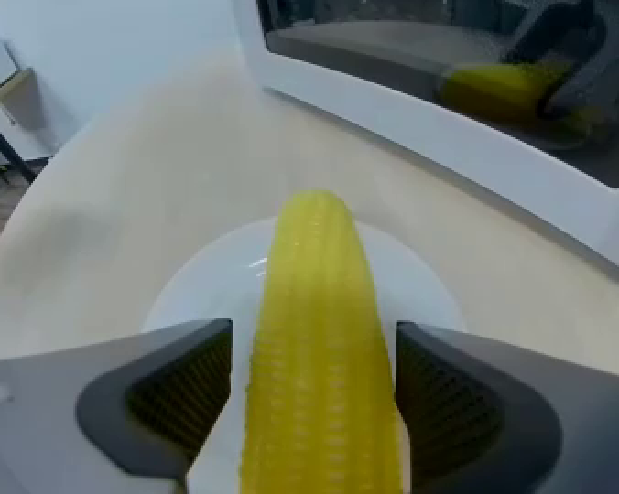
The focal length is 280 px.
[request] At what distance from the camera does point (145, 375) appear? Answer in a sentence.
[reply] Point (145, 375) has a depth from the camera of 5.8 centimetres.
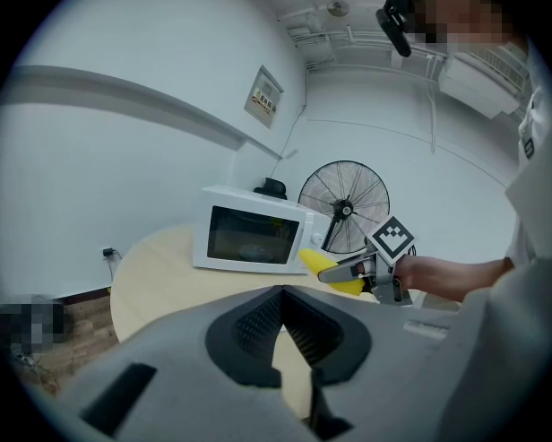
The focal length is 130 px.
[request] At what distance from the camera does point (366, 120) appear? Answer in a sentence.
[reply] Point (366, 120) has a depth from the camera of 126.2 centimetres.
